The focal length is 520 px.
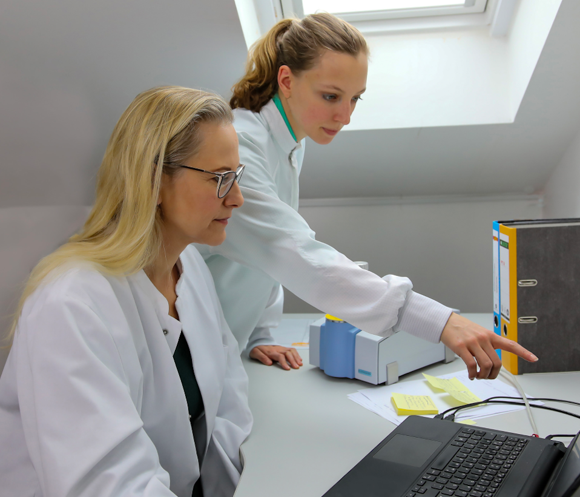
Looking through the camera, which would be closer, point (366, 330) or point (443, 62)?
point (366, 330)

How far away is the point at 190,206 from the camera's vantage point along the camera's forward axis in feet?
2.91

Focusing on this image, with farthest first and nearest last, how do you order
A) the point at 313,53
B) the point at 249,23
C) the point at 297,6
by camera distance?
the point at 297,6 → the point at 249,23 → the point at 313,53

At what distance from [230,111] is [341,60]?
0.35 meters

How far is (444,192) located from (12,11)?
1.69m

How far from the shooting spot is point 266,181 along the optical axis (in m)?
1.14

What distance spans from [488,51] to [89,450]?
1.81 metres

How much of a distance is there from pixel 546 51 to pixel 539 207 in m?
0.86

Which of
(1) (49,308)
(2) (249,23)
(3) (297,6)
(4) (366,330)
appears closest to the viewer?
(1) (49,308)

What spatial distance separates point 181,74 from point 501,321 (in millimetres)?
1182

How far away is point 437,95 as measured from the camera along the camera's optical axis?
1841 millimetres

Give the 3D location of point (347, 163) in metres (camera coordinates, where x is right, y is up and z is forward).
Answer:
(0.23, 0.34, 2.06)

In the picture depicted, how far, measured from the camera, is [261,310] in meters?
1.35

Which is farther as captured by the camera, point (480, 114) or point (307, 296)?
point (480, 114)

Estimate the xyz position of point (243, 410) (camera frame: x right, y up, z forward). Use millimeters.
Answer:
(-91, -313, 1006)

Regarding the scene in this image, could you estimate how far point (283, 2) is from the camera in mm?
1887

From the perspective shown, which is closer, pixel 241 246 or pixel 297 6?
pixel 241 246

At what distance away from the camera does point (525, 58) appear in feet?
5.42

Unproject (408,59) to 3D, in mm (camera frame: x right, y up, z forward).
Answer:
(429, 684, 1873)

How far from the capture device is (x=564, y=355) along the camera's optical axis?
48.6 inches

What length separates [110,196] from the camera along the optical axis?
33.9 inches

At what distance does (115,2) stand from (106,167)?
2.12ft

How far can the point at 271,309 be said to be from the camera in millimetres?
1496
